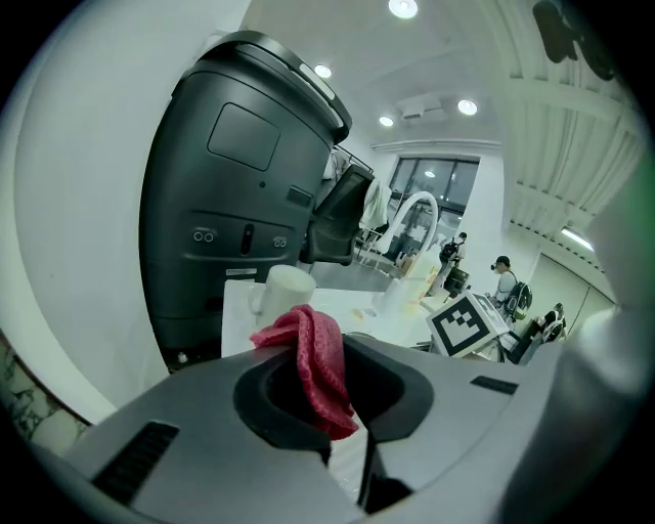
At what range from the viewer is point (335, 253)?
1048mm

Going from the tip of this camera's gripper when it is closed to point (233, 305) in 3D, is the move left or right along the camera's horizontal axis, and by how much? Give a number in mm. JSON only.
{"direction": "left", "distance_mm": 173}

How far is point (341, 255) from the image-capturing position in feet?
3.619

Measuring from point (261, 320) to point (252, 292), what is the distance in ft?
0.241

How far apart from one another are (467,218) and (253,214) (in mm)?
5723

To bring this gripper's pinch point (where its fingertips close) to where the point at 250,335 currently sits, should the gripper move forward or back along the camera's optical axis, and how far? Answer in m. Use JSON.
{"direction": "forward", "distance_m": 0.102}

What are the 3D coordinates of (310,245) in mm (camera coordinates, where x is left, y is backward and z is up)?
(103, -883, 95)

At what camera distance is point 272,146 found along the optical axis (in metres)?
0.333

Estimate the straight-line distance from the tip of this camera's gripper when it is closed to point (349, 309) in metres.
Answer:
0.312

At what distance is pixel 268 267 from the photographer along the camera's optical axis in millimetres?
513

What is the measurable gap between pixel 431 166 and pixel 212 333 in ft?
25.215

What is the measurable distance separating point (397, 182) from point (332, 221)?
7.049 m

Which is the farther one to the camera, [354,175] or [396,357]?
[354,175]

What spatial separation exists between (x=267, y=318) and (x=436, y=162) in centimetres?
760.4

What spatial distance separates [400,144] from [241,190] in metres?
7.813

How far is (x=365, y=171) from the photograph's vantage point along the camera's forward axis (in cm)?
73.6

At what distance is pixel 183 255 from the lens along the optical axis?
29.6cm

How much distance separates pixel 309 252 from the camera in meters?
0.885

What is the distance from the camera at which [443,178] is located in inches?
182.65

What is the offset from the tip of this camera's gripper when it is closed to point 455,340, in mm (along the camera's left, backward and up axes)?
(-136, -25, -36)

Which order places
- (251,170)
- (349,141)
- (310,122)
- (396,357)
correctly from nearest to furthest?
(396,357), (251,170), (310,122), (349,141)

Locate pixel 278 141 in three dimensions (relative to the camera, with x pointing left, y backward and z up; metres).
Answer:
(0.130, -0.338, 0.316)

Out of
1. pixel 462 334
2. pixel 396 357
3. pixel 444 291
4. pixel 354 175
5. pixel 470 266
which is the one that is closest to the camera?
pixel 396 357

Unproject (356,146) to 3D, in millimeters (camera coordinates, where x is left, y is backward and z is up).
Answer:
(-1227, -5789, 5008)

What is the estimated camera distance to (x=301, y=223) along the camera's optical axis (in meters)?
0.547

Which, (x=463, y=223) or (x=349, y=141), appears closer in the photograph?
(x=463, y=223)
